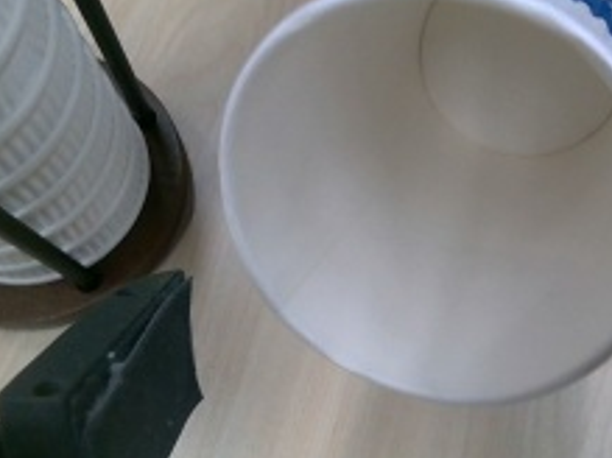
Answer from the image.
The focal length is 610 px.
Is it more than 0.3 metres from the camera to pixel x=222, y=328?
(A) Yes
(B) No
(B) No
Depth of pixel x=199, y=361 from the viewer?
(A) 0.215 metres
(B) 0.111 metres
(C) 0.415 metres
(D) 0.801 metres
(A) 0.215 metres
Pixel x=146, y=456 or pixel x=93, y=277, which one's closer?
(A) pixel x=146, y=456
(B) pixel x=93, y=277
(A) pixel x=146, y=456
Checking: how far is pixel x=222, y=328 from pixel x=199, y=361?
0.014 metres
